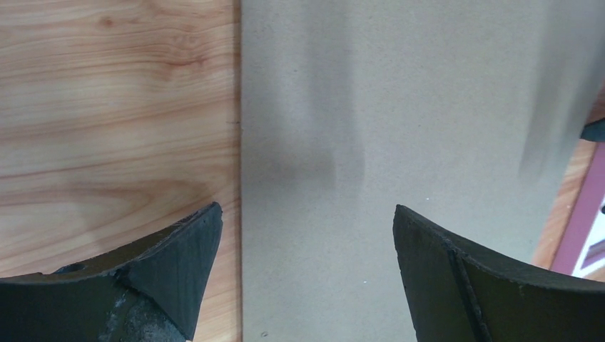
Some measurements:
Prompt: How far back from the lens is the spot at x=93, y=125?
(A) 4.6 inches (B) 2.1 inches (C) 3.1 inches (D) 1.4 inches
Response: (A)

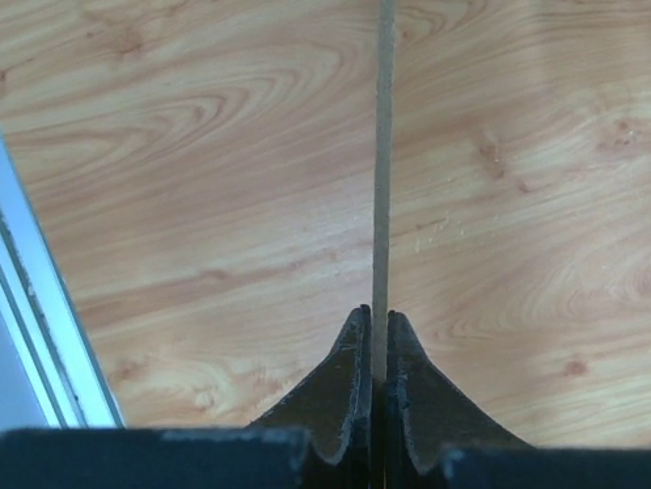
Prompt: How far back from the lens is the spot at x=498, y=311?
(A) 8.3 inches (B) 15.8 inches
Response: (B)

